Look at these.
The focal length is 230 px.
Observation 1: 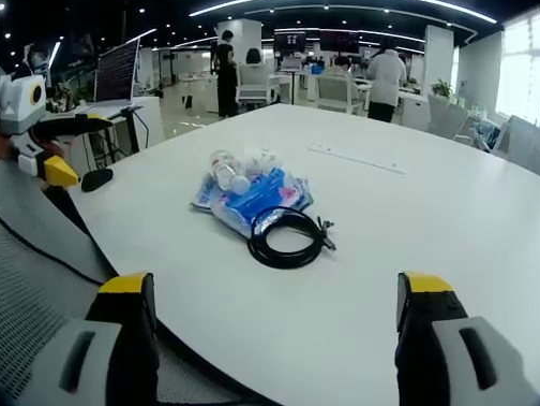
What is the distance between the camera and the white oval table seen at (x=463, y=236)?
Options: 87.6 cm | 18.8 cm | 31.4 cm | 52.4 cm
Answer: 31.4 cm
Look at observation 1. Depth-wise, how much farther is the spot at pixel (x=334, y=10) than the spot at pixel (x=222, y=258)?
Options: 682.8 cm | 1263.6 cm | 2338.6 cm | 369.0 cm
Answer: 369.0 cm
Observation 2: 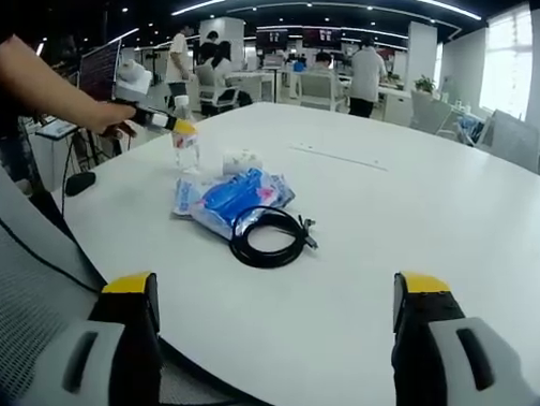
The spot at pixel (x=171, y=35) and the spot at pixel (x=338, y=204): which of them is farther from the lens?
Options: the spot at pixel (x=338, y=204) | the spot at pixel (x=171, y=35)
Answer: the spot at pixel (x=171, y=35)
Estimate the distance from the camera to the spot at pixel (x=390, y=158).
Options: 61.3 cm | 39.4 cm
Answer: 61.3 cm
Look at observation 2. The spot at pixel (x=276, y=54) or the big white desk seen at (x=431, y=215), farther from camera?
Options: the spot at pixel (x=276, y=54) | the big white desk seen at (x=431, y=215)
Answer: the spot at pixel (x=276, y=54)
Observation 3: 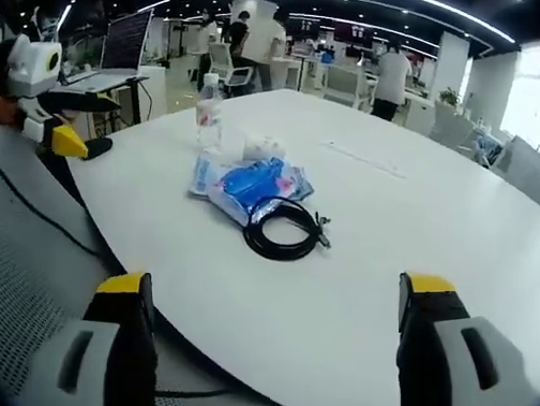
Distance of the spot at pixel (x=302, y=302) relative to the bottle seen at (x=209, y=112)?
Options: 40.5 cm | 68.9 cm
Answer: 40.5 cm
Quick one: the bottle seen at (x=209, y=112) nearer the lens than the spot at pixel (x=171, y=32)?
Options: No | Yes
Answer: Yes
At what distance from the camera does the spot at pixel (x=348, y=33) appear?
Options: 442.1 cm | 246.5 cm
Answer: 246.5 cm
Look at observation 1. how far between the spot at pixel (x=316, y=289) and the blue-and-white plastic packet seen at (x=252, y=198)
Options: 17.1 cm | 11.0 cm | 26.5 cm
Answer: 17.1 cm
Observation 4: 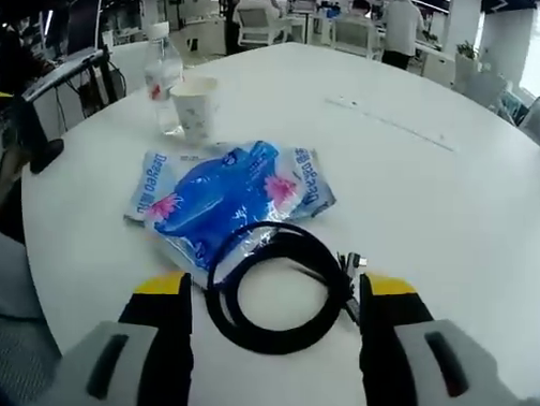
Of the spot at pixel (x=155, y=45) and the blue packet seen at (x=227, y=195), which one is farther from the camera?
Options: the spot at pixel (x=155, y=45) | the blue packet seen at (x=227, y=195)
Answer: the spot at pixel (x=155, y=45)
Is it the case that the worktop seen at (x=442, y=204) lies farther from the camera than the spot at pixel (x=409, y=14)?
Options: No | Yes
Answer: No
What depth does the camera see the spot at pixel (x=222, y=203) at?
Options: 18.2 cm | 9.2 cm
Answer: 18.2 cm
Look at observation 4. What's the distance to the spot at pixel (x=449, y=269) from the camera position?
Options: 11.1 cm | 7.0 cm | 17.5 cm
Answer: 17.5 cm
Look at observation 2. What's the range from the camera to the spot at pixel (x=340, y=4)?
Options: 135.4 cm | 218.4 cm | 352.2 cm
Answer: 352.2 cm
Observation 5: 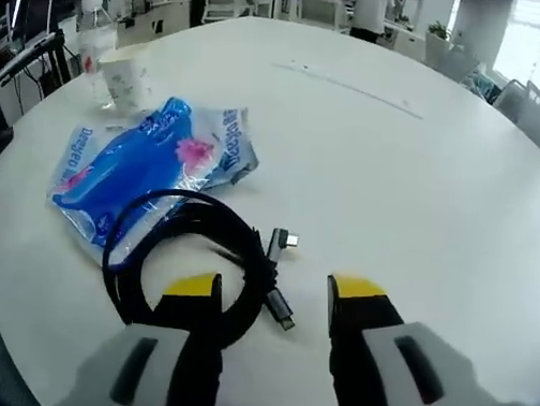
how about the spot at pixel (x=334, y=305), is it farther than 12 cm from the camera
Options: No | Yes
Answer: No
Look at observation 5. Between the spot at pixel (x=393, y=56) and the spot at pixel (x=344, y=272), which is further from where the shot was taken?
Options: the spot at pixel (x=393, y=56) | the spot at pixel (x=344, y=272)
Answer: the spot at pixel (x=393, y=56)
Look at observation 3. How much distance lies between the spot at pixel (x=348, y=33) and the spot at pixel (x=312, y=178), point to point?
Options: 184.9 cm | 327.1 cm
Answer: 327.1 cm
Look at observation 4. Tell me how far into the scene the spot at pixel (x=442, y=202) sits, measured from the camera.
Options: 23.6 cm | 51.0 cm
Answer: 23.6 cm
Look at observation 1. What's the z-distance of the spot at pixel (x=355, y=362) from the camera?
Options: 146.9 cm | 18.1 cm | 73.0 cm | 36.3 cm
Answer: 18.1 cm
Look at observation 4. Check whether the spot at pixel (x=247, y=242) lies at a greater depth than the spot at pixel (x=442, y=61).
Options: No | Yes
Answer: No
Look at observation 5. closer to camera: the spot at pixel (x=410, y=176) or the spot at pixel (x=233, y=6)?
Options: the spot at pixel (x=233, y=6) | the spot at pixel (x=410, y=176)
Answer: the spot at pixel (x=410, y=176)
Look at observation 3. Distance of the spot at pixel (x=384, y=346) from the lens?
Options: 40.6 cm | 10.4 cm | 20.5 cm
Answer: 20.5 cm
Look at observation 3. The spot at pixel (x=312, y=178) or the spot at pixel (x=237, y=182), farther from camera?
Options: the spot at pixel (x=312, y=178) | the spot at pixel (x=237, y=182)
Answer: the spot at pixel (x=312, y=178)
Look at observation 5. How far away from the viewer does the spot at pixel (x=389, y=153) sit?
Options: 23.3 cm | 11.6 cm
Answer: 23.3 cm
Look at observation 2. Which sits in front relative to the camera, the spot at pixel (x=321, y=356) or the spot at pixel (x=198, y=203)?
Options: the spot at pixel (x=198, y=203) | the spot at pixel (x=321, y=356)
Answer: the spot at pixel (x=321, y=356)
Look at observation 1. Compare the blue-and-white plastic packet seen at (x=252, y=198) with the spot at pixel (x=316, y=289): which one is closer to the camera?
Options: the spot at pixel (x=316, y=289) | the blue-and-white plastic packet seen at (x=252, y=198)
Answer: the spot at pixel (x=316, y=289)
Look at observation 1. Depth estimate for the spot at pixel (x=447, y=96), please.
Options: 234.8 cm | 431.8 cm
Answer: 234.8 cm
